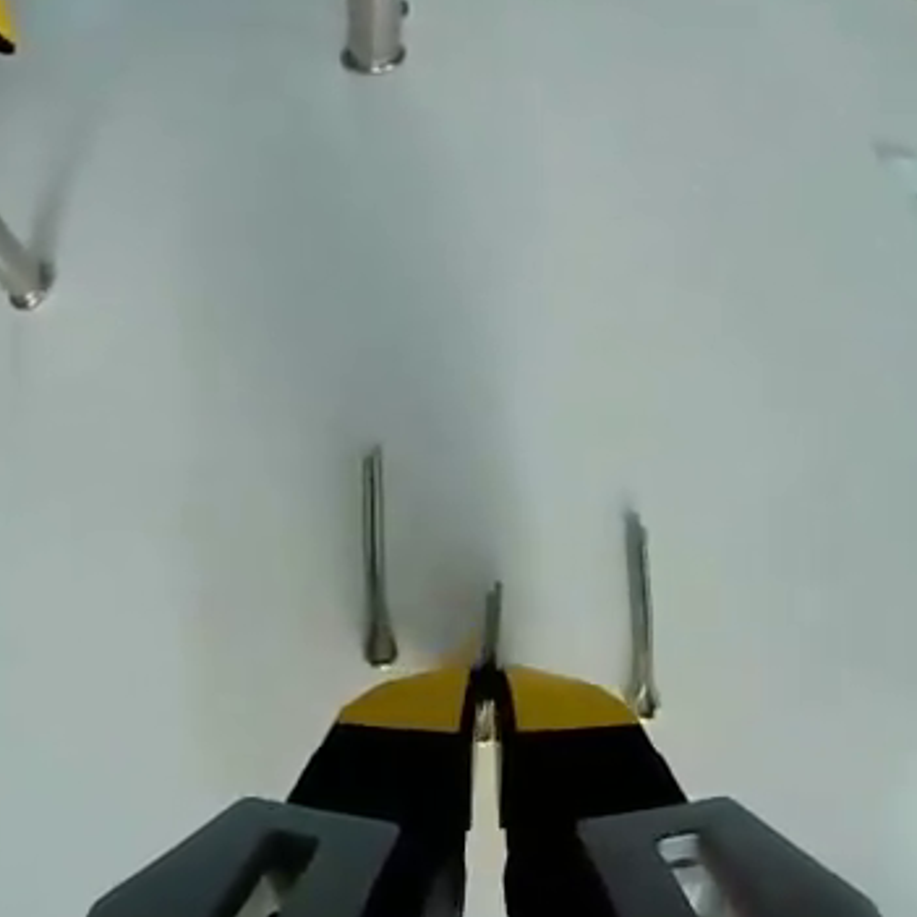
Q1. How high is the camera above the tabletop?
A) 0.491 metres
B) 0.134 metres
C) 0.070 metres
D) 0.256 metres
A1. B

